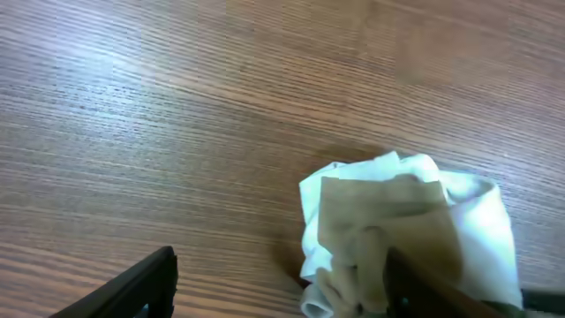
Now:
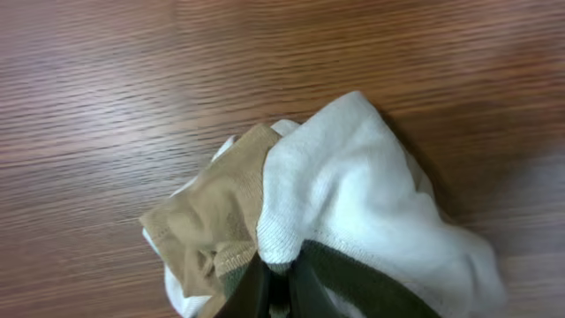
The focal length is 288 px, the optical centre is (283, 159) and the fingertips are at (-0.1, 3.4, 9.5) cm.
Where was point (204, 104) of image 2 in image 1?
[352, 110]
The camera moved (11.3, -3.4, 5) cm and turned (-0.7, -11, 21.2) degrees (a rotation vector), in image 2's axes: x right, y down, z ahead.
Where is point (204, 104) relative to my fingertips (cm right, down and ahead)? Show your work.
Same point in image 1: (352, 110)
Lens distortion: small
Without the rotation = (352, 110) rotated by (0.7, 11, -21.2) degrees = (388, 70)
Disparity in x = 388 - 204 = 184 px
Pixels from centre = 388 - 283 = 105 px
Depth = (focal length * move right - pixels from centre * move ahead) / disparity = (288 * 11.3 - 105 * 5) / 184 = (3254.4 - 525) / 184 = 2729.4 / 184 = 14.8 cm
Right of the camera = (x - centre x) * depth / focal length = (204 - 283) * 14.8 / 288 = -4.1 cm
Down from the camera = (y - centre y) * depth / focal length = (104 - 159) * 14.8 / 288 = -2.8 cm
Offset = (right, down, depth) - fingertips = (-4.1, -2.8, 14.8) - (-0.1, 3.4, 9.5) = (-4.0, -6.2, 5.3) cm
If I closed now, would that point be between the fingertips? no
